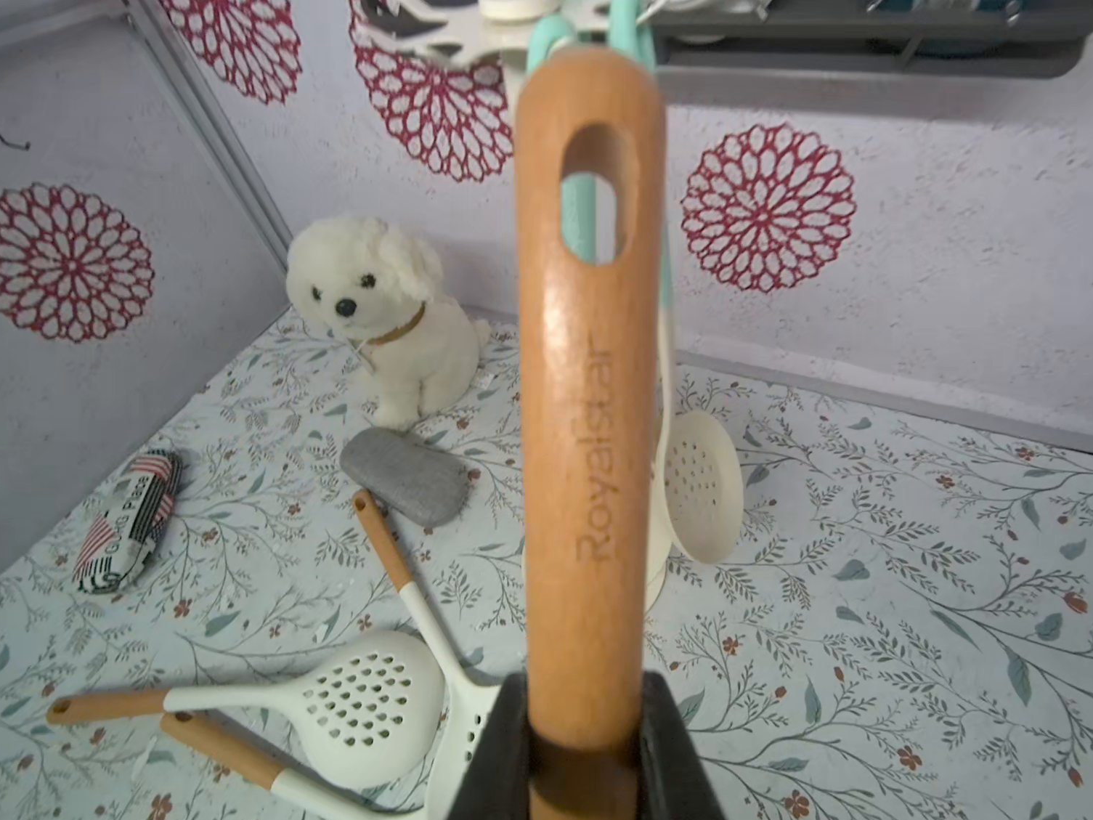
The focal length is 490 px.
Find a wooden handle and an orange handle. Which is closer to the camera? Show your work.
Wooden handle: pixel (591, 119), depth ~ 5.8 cm
Orange handle: pixel (364, 500), depth ~ 51.6 cm
Compare the depths: 5.8 < 51.6
Answer: wooden handle
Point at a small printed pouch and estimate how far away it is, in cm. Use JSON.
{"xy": [126, 531], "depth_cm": 50.1}
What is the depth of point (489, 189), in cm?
60.5
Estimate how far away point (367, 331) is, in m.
0.50
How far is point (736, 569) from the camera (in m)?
0.46
